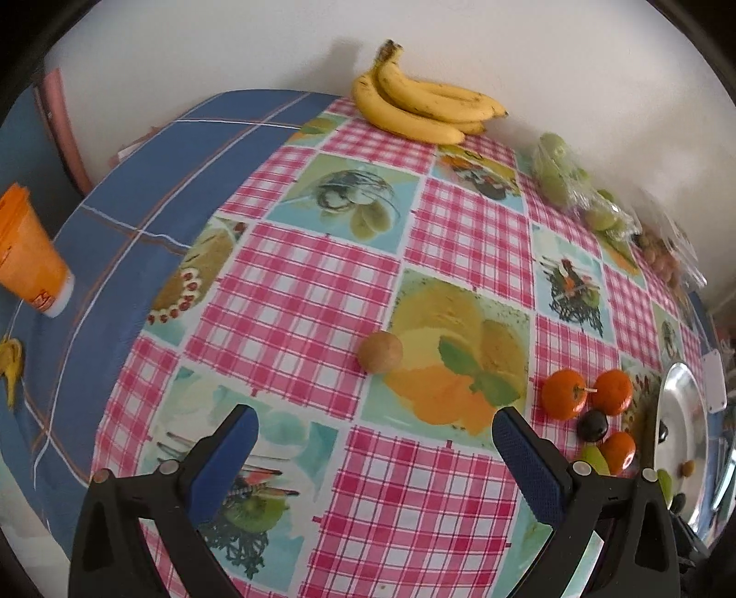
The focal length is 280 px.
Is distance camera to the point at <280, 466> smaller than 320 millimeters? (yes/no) yes
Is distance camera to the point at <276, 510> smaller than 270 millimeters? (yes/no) yes
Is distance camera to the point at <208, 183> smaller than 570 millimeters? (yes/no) yes
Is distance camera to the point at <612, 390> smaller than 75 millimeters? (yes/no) no
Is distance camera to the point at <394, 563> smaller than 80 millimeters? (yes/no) no
